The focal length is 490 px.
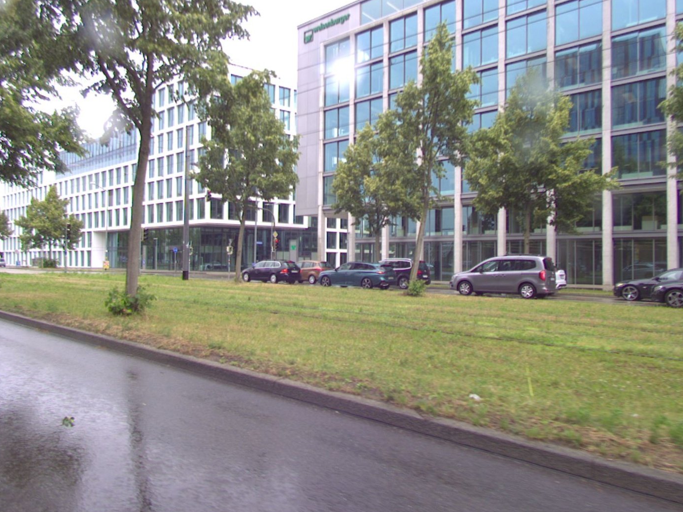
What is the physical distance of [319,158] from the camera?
52.7 metres

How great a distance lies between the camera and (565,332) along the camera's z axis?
29.1 ft

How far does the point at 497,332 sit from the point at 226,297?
958cm

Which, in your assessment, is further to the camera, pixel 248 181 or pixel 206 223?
pixel 206 223

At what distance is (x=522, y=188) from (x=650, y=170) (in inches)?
501

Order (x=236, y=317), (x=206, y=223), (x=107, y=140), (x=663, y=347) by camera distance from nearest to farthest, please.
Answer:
(x=663, y=347), (x=107, y=140), (x=236, y=317), (x=206, y=223)

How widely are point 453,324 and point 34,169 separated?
15953 mm

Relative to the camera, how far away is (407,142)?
1985cm

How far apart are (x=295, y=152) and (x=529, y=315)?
52.3 ft

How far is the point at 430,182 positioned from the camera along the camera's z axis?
18.6 m

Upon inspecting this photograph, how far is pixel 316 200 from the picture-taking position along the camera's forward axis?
178 ft

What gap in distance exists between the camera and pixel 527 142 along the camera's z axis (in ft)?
93.5

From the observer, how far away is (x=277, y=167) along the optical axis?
2416cm

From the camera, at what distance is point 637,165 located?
3467 centimetres

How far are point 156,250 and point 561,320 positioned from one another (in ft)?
229

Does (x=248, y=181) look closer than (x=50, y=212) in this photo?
Yes

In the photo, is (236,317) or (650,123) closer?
(236,317)

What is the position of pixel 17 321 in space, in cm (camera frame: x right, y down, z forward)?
(-681, 134, 1006)

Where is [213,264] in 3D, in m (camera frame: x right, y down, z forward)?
(-18.66, 1.14, 71.03)

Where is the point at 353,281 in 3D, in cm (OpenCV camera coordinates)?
(59, 127, 2588)

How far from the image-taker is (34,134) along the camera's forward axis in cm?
1519

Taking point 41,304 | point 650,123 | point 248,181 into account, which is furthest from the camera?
point 650,123

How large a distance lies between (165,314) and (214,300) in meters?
3.08
